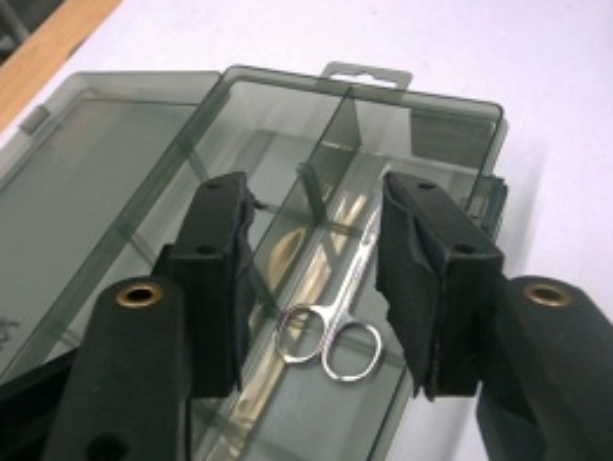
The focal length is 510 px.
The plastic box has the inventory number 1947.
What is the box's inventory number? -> The box's inventory number is 1947.
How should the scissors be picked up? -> Gently by the handles, avoiding the sharp tips
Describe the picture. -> A black two-fingered gripper is positioned over an open, clear plastic compartment box holding small silver scissors and some tan items on a white surface.
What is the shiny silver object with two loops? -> A small pair of scissors
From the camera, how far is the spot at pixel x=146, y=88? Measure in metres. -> about 0.292 metres
